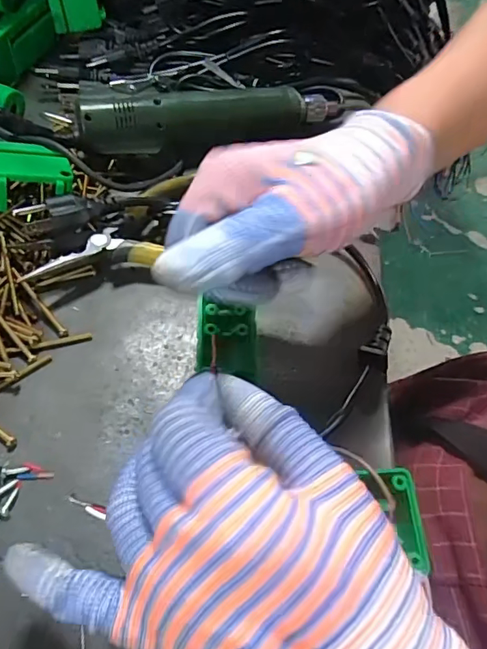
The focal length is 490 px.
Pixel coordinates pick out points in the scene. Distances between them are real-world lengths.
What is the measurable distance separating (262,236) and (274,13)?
13.92 inches

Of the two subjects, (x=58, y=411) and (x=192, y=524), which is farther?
(x=58, y=411)

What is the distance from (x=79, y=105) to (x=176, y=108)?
7.2 centimetres

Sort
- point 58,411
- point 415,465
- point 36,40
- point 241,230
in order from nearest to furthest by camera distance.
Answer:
point 241,230, point 58,411, point 415,465, point 36,40

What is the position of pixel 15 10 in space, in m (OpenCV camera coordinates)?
(-0.205, -0.282, 0.396)

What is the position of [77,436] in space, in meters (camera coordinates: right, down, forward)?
(-0.094, 0.061, 0.271)

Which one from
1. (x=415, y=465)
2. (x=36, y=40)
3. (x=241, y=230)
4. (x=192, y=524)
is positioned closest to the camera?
(x=192, y=524)

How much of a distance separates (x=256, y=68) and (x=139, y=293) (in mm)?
274

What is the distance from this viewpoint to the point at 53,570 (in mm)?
189

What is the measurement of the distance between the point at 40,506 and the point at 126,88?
11.46 inches

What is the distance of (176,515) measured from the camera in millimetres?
158

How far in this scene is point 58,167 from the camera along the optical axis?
30.6cm

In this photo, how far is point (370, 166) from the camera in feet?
0.67

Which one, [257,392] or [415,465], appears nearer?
[257,392]

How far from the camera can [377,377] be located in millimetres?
307

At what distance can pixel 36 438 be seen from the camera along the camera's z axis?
0.881 ft

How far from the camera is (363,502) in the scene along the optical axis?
0.565ft

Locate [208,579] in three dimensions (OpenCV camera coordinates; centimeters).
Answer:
(-1.1, 7.3, 14.9)

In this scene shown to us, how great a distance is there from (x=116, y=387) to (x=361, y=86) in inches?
14.74

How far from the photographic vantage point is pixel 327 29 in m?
0.44

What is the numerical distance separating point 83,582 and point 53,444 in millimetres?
100

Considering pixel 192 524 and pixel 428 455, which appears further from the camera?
pixel 428 455

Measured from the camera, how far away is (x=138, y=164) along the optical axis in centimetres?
37.8
